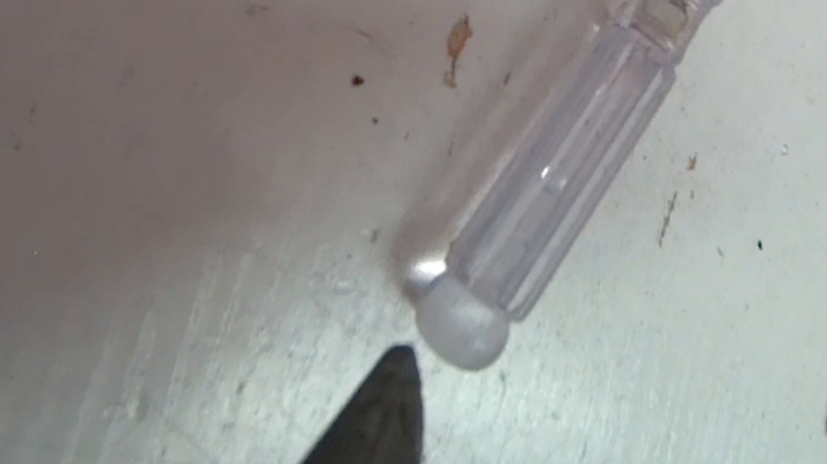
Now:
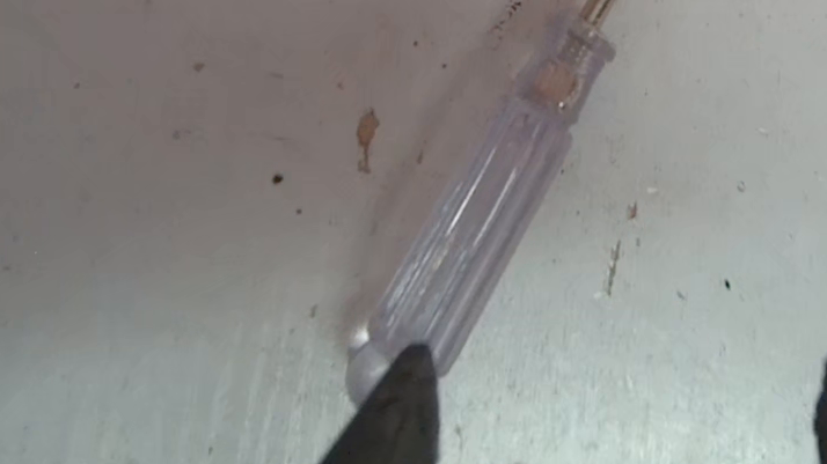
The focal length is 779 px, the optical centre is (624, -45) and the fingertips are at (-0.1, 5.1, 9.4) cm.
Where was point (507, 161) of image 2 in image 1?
[615, 92]
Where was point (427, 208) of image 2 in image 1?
[512, 134]
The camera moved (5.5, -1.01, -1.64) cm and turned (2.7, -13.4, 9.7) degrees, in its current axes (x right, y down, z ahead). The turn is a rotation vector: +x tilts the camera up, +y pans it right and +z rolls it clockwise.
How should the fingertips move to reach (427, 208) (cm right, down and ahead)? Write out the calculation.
Same point in image 1: (512, 134)
Lens distortion: small
Corrected for the turn = (512, 134) rotated by (-2.7, 13.4, -9.7) degrees = (729, 174)
Disparity in x = 729 - 427 = 302 px
Pixels from centre = 729 - 624 = 105 px
Depth = (focal length * move right - pixels from centre * move ahead) / disparity = (779 * 5.5 - 105 * (-1.64)) / 302 = (4284.5 - (-172.2)) / 302 = 4456.7 / 302 = 14.8 cm
Right of the camera ≈ -3.7 cm
Down from the camera ≈ 4.5 cm
Offset = (right, down, depth) - fingertips = (-3.7, 4.5, 14.8) - (-0.1, 5.1, 9.4) = (-3.6, -0.6, 5.4) cm
Between the fingers? no
